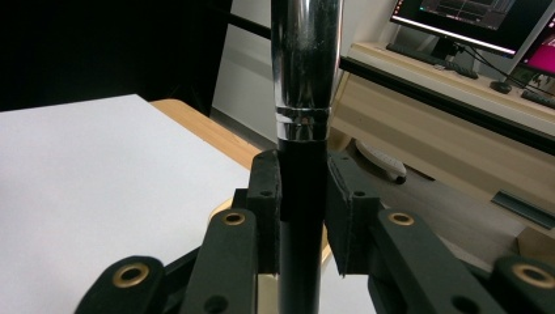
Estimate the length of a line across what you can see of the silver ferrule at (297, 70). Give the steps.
Actual span ≈ 1.8 cm
Opposite edges: (274, 70), (337, 70)
Apparent span = 337 − 274 = 63 px
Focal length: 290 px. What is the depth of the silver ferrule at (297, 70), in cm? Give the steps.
Distance from the camera = focal length × actual span / apparent span = 290 × 1.8 / 63 = 8.3 cm
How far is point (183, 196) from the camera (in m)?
0.364
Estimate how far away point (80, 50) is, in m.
1.125
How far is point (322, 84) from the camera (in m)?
0.082
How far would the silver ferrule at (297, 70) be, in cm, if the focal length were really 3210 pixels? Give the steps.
Distance from the camera = focal length × actual span / apparent span = 3210 × 1.8 / 63 = 91.7 cm
